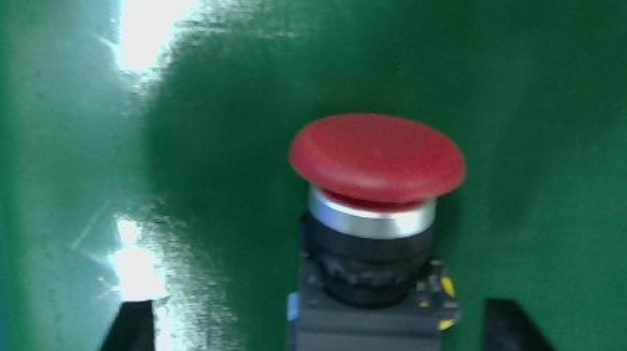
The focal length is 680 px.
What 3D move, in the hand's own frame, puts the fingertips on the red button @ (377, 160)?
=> right by 1.2 centimetres; up by 3.8 centimetres; forward by 0.7 centimetres
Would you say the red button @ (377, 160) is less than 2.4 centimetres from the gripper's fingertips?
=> no
